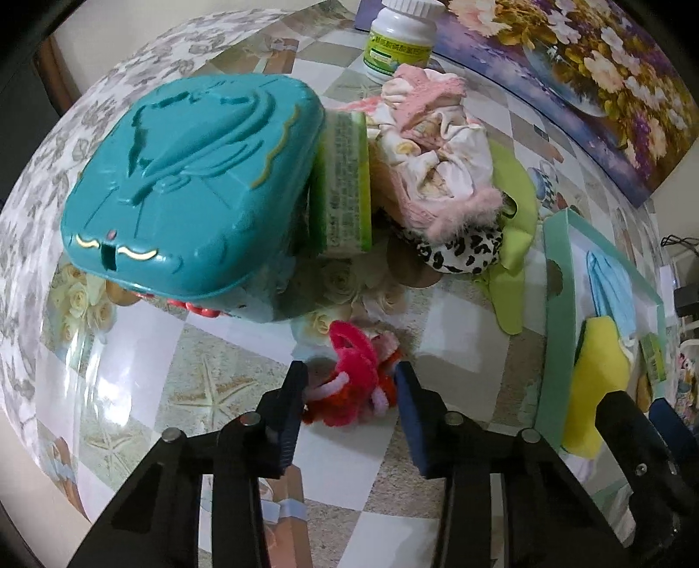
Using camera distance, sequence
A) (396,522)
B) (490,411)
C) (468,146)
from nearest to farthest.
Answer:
1. (468,146)
2. (396,522)
3. (490,411)

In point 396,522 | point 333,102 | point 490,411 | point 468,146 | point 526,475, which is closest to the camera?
point 526,475

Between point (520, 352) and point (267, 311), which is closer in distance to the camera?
point (267, 311)

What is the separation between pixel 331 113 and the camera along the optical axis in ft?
0.303

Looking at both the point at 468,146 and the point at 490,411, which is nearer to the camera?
the point at 468,146

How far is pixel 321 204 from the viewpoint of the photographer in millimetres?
95

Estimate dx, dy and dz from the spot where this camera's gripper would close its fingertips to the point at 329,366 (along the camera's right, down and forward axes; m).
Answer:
(-0.009, -0.002, 0.001)

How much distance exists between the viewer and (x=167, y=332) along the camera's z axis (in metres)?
0.121

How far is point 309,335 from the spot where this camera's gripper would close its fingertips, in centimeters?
2.6

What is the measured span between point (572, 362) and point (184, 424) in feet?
0.736

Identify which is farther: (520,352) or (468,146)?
(520,352)

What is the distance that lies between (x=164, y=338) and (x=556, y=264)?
0.259 metres

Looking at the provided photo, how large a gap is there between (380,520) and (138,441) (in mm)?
146

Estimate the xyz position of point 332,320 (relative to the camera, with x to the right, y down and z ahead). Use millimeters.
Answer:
(-8, 11, 137)

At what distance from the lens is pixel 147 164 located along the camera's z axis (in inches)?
1.88

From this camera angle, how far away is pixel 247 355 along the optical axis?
126 mm

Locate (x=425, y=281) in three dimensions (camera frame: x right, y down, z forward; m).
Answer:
(0.044, -0.011, 0.149)

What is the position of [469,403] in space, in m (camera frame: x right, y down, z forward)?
(0.070, 0.060, 0.136)

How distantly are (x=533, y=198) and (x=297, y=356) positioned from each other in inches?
6.75

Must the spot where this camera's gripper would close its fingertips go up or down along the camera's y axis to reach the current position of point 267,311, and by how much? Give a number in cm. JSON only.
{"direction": "up", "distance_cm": 3.0}

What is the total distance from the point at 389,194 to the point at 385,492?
0.151m

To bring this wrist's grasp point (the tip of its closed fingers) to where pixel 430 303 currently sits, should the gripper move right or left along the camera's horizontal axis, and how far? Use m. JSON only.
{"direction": "right", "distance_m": 0.047}

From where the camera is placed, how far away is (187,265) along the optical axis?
0.048m

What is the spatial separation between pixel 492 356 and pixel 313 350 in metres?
0.107

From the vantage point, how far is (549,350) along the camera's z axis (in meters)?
0.143

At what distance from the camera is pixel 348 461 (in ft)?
0.394

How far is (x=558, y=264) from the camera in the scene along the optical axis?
149 millimetres
